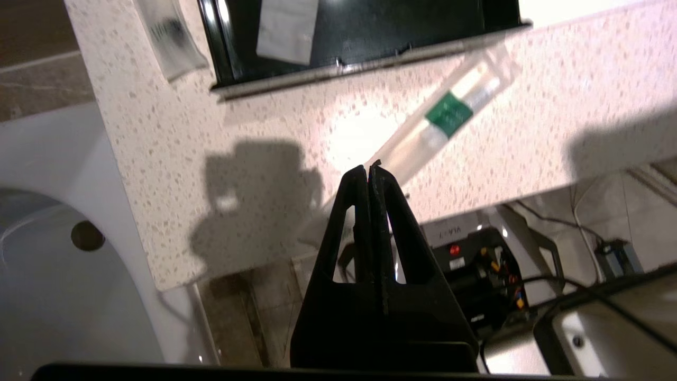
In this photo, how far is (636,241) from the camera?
46.05 inches

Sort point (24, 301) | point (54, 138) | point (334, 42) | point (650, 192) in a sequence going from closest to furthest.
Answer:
point (334, 42)
point (54, 138)
point (24, 301)
point (650, 192)

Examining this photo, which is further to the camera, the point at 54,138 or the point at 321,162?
the point at 54,138

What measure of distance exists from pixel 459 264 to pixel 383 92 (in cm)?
76.1

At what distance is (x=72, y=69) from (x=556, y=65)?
0.610 meters

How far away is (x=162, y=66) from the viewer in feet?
0.837

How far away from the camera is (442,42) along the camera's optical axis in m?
0.259

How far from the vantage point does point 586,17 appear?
0.271 meters

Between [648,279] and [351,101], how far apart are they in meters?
0.341

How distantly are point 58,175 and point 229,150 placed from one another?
37.9 cm

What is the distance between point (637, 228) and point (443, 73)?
4.357 feet

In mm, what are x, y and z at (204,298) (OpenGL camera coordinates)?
(-215, -169, -549)

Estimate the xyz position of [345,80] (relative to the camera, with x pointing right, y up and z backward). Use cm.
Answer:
(0.5, 8.8, -26.7)

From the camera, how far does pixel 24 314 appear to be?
36.18 inches

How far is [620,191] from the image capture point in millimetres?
1174

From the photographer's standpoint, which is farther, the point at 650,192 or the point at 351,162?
the point at 650,192

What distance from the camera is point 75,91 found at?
1.614 feet

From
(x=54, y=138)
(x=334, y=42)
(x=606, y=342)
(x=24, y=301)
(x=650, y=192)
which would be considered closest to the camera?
(x=334, y=42)

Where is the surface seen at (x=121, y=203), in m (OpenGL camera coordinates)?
(-0.310, -0.015, -0.487)

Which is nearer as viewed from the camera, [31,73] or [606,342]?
[606,342]

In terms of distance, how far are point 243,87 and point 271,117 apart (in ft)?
0.097

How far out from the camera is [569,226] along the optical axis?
1163 millimetres

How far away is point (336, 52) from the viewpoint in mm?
259
